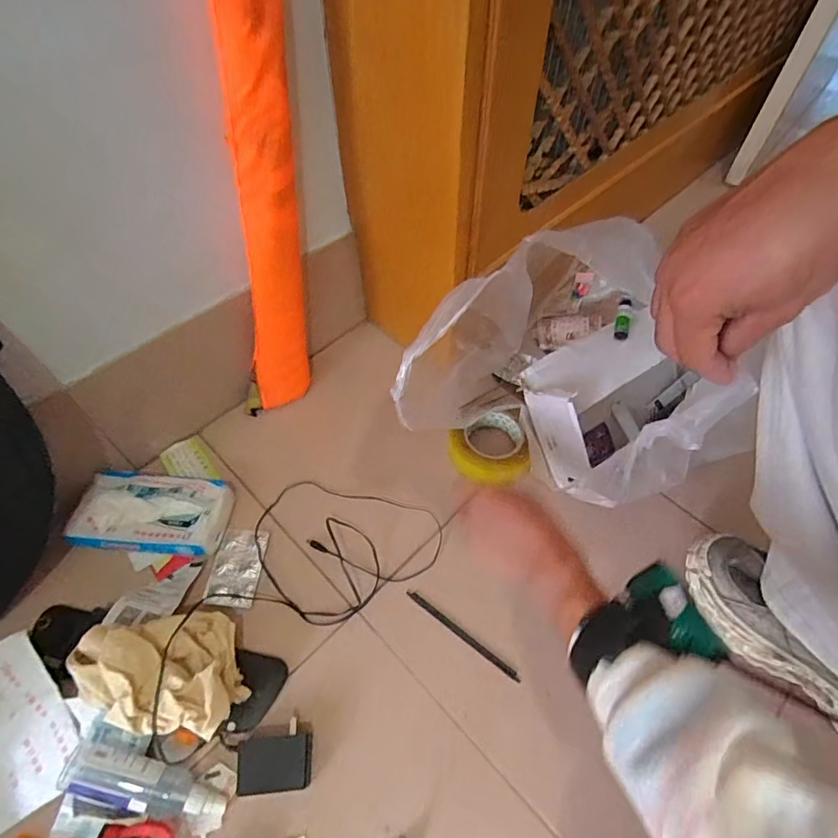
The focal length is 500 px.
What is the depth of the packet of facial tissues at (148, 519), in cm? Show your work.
Edge pixels: (75, 508), (228, 522)
True size parallel to the image plane ≈ 19.2 cm
Size in the image = √((228 − 75)² + (522 − 508)²) = 154 px
Depth = focal length × true size / size in the image = 500 × 19.2 / 154 = 62.3 cm
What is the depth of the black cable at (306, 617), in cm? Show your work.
Edge pixels: (147, 755), (424, 506)
True size parallel to the image plane ≈ 43.0 cm
Size in the image = √((424 − 147)² + (755 − 506)²) = 372 px
Depth = focal length × true size / size in the image = 500 × 43.0 / 372 = 57.8 cm
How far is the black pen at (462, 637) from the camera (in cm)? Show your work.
Edge pixels: (406, 590), (520, 679)
True size parallel to the image plane ≈ 16.6 cm
Size in the image = √((520 − 406)² + (679 − 590)²) = 145 px
Depth = focal length × true size / size in the image = 500 × 16.6 / 145 = 57.2 cm
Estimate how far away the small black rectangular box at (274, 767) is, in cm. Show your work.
Edge pixels: (237, 762), (312, 762)
True size parallel to the image plane ≈ 7.4 cm
Size in the image = 312 − 237 = 75 px
Depth = focal length × true size / size in the image = 500 × 7.4 / 75 = 49.3 cm
